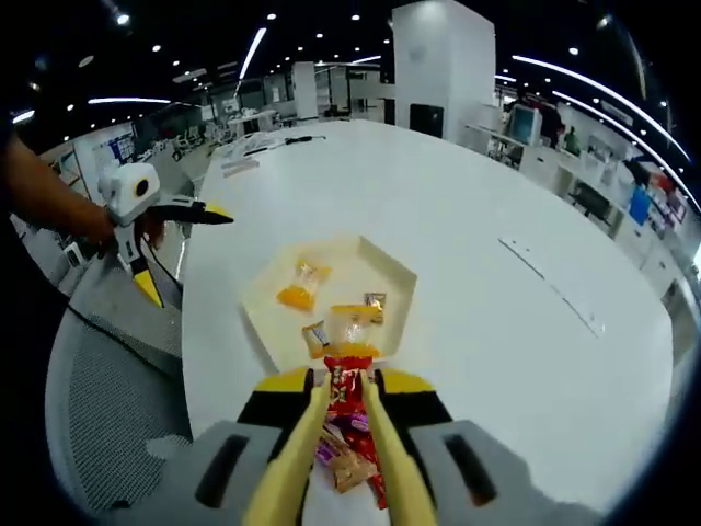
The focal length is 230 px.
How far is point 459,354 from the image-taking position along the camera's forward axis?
23.4 centimetres

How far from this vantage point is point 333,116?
5184 mm

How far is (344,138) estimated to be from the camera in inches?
39.91

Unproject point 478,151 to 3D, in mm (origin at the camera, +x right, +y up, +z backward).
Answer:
(1827, 1614, -2507)

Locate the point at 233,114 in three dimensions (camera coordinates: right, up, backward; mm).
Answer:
(-2992, 4104, -4593)

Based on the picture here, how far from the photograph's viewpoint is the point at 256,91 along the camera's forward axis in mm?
4440

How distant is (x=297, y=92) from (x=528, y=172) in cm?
551.7

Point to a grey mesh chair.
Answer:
(110, 406)

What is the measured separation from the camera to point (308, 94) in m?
4.62

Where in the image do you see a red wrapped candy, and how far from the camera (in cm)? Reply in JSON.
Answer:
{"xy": [347, 387], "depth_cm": 12.5}

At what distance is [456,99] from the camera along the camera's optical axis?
1.92m

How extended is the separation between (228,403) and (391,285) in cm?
25.4

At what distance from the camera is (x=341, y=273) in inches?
12.98

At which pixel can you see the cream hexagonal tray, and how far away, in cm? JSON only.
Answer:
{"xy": [367, 266], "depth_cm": 33.6}

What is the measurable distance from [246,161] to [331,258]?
72.4 centimetres

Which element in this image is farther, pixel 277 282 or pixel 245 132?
pixel 245 132

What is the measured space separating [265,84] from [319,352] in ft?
22.39

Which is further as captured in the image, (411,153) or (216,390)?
(411,153)

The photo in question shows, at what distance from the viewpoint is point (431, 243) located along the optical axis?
383mm

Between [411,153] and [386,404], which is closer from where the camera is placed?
[386,404]
